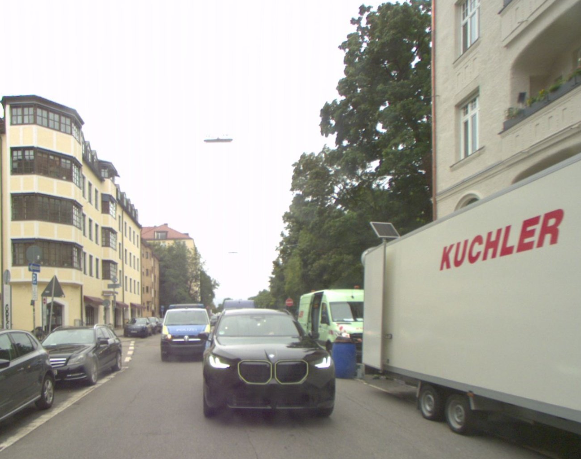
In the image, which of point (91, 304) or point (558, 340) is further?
point (91, 304)

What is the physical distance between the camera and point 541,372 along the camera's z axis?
14.2ft

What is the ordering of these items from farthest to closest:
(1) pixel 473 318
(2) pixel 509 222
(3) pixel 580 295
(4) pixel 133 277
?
(4) pixel 133 277, (1) pixel 473 318, (2) pixel 509 222, (3) pixel 580 295

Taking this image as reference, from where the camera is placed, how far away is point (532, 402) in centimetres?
432

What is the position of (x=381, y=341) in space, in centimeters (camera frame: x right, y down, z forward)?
(152, 200, 758)

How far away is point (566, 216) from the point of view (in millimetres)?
4367

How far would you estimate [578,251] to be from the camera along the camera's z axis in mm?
4214

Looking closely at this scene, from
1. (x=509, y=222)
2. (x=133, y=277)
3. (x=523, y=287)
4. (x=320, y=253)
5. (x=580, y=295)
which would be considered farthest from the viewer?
(x=133, y=277)

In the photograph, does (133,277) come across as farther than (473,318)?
Yes

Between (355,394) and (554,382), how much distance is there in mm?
5113

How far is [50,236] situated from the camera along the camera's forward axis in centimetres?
2616

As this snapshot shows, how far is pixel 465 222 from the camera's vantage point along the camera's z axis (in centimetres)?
582

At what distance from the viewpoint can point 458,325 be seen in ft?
18.7

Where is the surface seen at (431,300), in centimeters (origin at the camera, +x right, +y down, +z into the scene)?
(189, 106, 639)

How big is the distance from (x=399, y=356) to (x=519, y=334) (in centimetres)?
274

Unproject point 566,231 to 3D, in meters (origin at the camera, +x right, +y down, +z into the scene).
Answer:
(2.30, 0.09, 4.37)

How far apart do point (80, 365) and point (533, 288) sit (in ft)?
26.2

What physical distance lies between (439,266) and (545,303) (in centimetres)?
193

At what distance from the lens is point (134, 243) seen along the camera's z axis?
52.3 m

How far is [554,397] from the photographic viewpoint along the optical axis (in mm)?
4129

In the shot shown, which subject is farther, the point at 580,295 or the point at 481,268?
the point at 481,268

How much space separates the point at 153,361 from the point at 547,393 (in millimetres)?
12678

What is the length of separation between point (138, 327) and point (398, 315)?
2681cm
